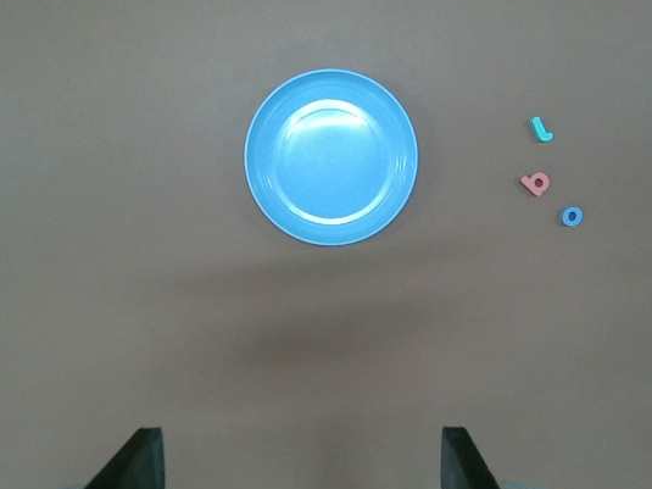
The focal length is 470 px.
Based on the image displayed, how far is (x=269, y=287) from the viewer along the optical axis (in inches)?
23.35

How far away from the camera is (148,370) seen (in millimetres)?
609

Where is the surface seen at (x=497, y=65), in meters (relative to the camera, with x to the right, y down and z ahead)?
(0.200, -0.209, 0.551)

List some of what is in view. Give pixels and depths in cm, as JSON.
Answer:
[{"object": "blue plate", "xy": [330, 156], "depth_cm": 56.1}]

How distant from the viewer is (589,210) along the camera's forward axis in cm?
58.5

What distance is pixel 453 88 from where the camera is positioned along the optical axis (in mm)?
555

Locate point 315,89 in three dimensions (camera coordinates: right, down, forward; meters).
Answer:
(-0.012, -0.175, 0.541)

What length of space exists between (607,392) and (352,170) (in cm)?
46.3

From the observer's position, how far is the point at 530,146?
569 millimetres

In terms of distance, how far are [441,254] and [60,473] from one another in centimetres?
59.1

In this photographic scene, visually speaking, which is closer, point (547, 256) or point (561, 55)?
point (561, 55)

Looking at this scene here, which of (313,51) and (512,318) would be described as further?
(512,318)

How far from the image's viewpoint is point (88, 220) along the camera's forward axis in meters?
0.573

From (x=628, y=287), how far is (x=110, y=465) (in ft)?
2.166

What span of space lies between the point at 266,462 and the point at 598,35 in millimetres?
680

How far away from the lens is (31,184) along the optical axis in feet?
1.849

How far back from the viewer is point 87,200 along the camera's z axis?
0.568 meters
